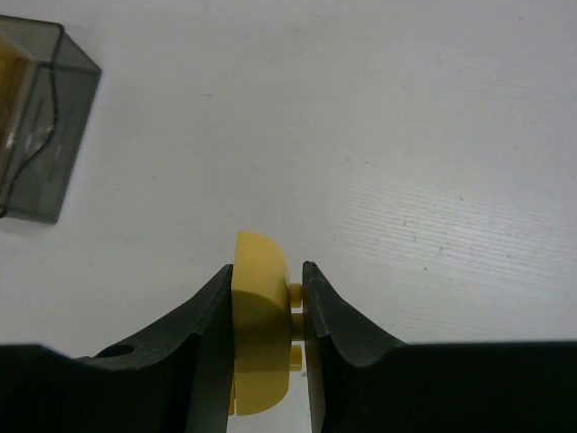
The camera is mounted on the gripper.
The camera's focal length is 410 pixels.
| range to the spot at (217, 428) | 10 centimetres |
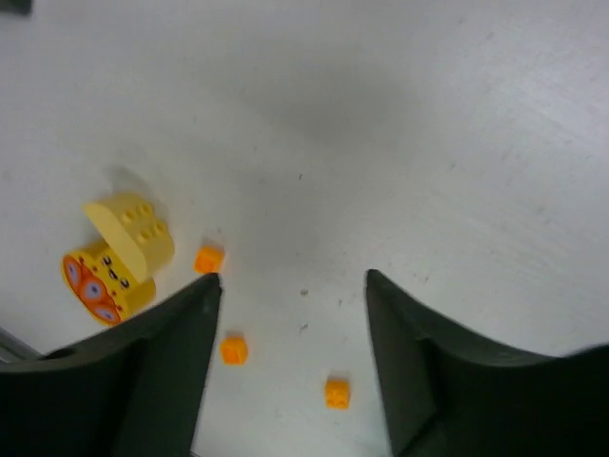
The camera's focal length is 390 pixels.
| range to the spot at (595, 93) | 18 centimetres |
